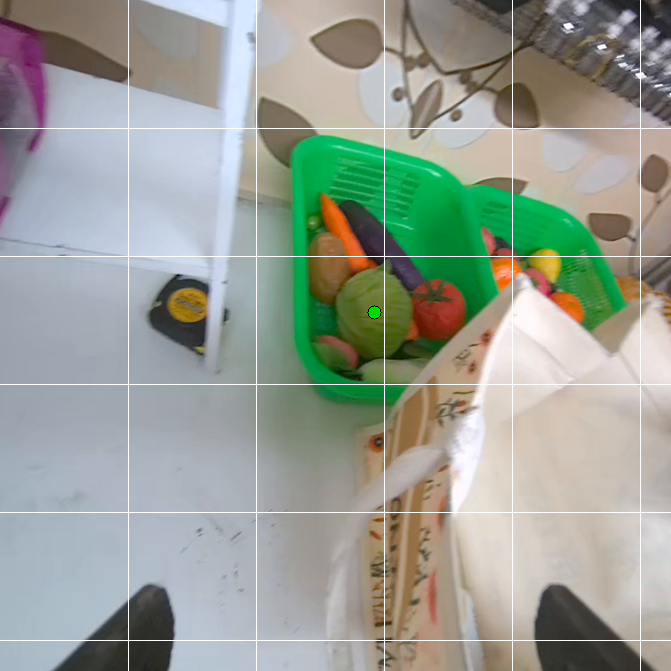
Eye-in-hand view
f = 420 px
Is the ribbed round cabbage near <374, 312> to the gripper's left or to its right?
right
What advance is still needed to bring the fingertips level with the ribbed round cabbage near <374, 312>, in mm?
385mm
